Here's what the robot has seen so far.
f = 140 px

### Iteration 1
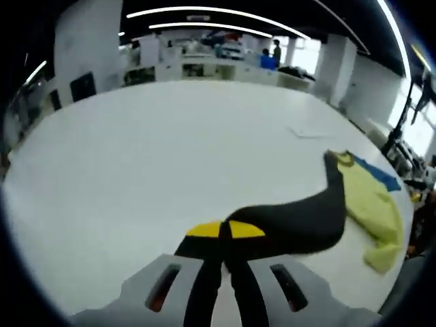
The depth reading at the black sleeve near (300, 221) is 7in.

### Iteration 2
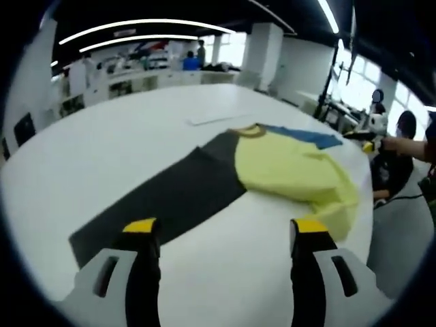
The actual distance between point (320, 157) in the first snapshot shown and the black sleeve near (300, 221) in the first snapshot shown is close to 9in.
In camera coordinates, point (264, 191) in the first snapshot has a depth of 9in.
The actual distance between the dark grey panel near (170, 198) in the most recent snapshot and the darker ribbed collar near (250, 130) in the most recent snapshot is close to 12in.
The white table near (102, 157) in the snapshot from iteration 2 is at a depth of 10in.
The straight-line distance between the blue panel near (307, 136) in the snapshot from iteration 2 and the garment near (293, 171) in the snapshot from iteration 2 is 10in.
